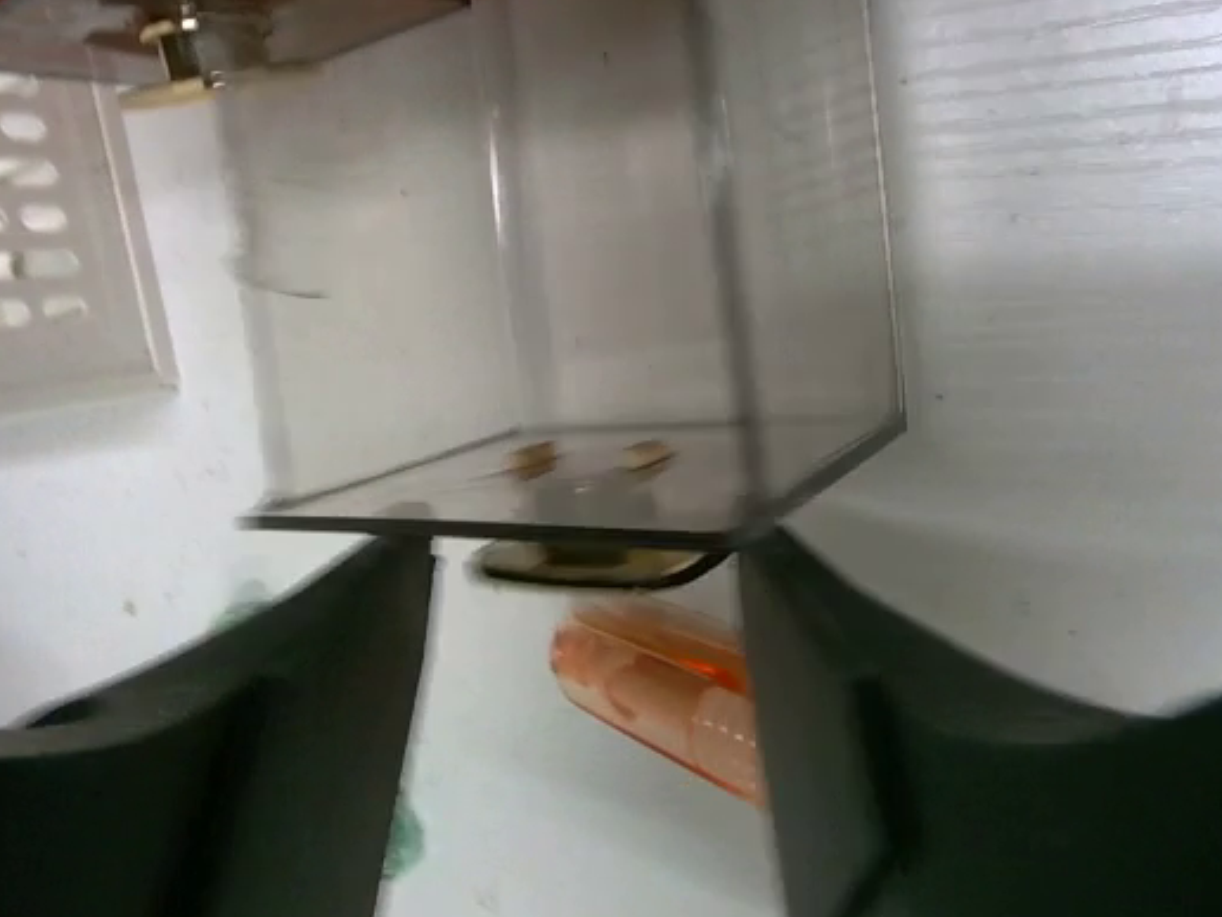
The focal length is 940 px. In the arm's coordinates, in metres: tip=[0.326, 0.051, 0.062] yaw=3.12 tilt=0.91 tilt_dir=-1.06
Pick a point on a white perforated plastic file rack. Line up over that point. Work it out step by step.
White perforated plastic file rack: pixel (5, 283)
Going straight down, the gripper lands at: (585, 530)
Error right in the picture ~ -0.176 m
Error up in the picture ~ 0.041 m
Picture right, in the arm's axes = (cos(yaw), sin(yaw)) = (cos(3.12), sin(3.12)) = (-1.000, 0.022)
Picture up, in the arm's axes = (-sin(yaw), cos(yaw)) = (-0.022, -1.000)
Move = error right * picture right + error up * picture up = -0.176 * (-1.000, 0.022) + 0.041 * (-0.022, -1.000) = (0.175, -0.045) m
New position = tip + move = (0.326, 0.051) + (0.175, -0.045) = (0.501, 0.006) m
Length of the move = sqrt(0.175**2 + (-0.045)**2) = 0.181 m
Lined up to begin with (within 0.02 m)? 0.181 >= 0.02, so no
